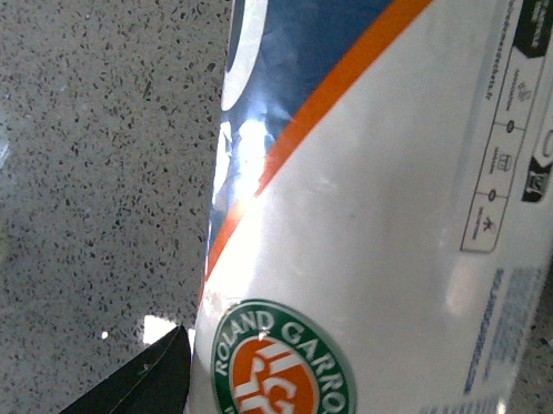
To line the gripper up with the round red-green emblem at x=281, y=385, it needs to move 17 mm to the left.
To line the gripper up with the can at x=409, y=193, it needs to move 4 mm to the right.
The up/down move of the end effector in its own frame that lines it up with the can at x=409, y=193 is 42 mm up.
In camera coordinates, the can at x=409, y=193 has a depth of 69 mm.
